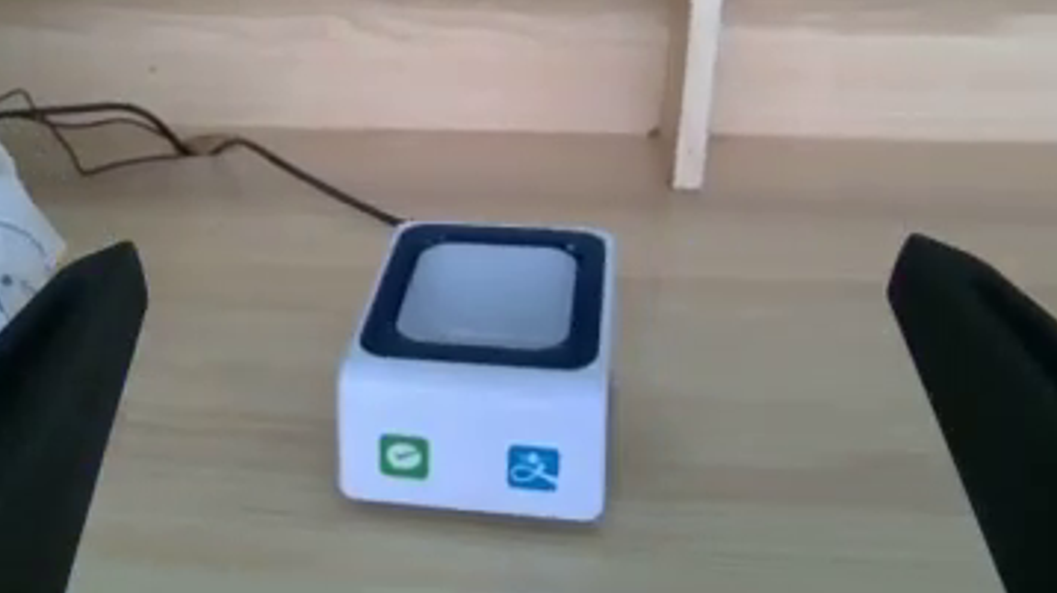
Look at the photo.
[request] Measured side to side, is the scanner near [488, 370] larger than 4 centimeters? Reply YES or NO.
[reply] YES
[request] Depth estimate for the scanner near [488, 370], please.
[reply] 33.1 centimeters
